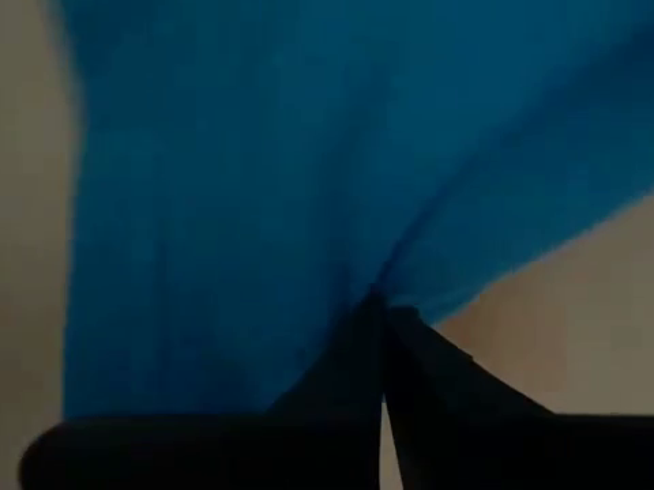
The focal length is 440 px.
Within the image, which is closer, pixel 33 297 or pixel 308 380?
pixel 308 380

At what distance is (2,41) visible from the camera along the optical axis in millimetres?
111

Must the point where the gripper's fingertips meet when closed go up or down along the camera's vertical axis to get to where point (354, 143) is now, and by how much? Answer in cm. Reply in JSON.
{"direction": "up", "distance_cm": 4.6}

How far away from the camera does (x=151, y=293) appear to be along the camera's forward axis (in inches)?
4.58

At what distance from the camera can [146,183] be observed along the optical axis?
0.372 feet

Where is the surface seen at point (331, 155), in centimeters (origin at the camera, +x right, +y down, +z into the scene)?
(0.1, -2.3, 11.3)

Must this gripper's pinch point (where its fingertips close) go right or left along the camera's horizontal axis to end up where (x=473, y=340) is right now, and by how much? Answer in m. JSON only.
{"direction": "right", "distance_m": 0.025}

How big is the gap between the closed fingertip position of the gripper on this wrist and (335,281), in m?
0.02

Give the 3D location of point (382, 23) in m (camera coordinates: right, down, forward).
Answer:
(0.014, -0.056, 0.110)

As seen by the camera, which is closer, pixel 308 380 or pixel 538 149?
pixel 308 380

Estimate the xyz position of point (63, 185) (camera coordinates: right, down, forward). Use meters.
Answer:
(-0.067, -0.015, 0.115)

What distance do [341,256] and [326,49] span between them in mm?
52

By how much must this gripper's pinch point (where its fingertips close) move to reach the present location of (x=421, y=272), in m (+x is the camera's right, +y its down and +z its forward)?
(0.009, -0.012, 0.009)

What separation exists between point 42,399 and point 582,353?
0.491 feet

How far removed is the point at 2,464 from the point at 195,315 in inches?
2.63

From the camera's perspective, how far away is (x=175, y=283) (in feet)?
0.38

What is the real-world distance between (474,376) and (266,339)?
0.06 meters

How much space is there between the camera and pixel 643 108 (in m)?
0.11

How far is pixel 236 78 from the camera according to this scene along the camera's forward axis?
0.364ft

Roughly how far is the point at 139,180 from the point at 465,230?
0.09 meters

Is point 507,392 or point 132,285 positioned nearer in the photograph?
point 507,392

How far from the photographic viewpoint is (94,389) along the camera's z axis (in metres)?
0.12

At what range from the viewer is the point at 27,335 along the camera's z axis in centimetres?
11.9

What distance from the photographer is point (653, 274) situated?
0.12m
